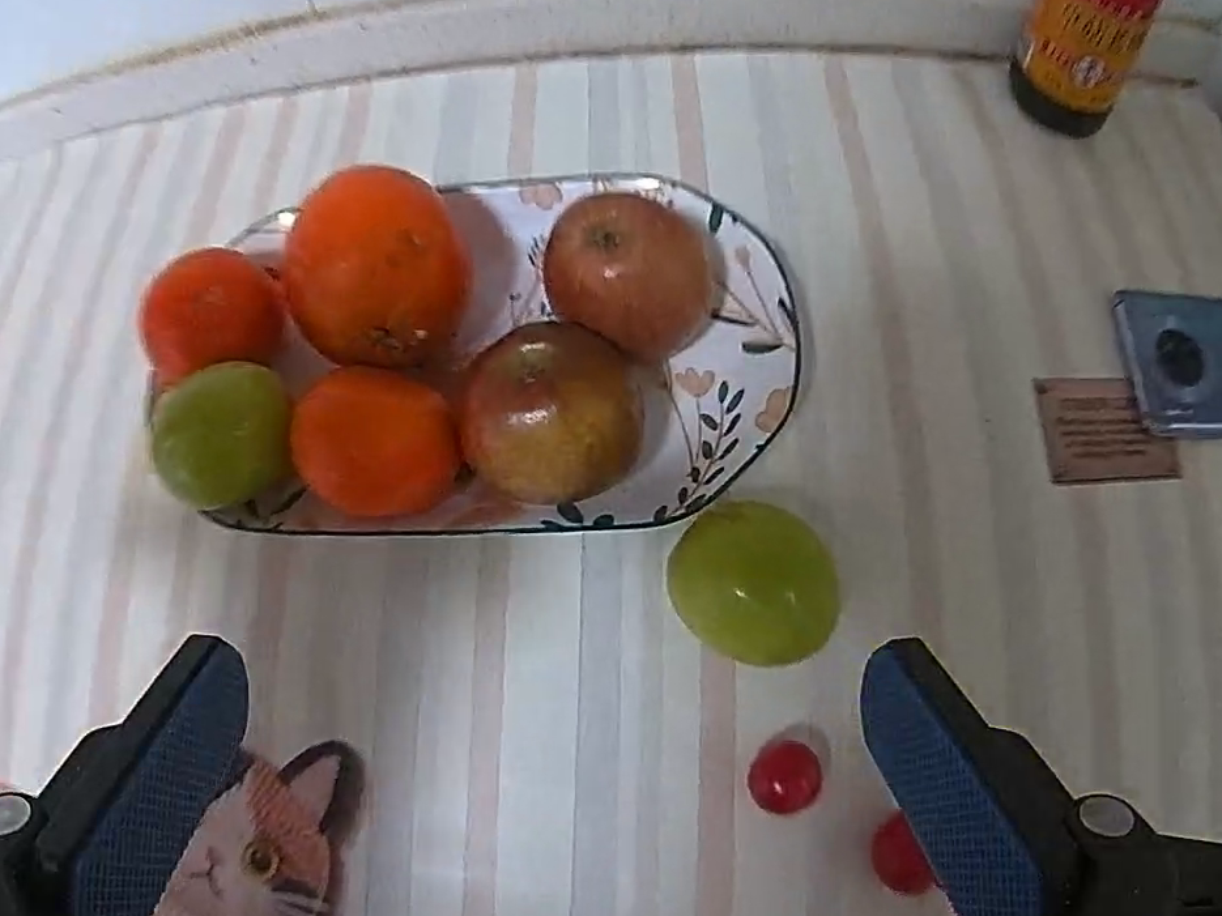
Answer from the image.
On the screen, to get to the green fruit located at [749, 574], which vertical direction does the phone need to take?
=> down
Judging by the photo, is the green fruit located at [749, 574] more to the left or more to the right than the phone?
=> left
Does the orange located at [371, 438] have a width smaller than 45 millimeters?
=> no
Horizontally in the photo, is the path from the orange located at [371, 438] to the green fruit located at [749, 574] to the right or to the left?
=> right
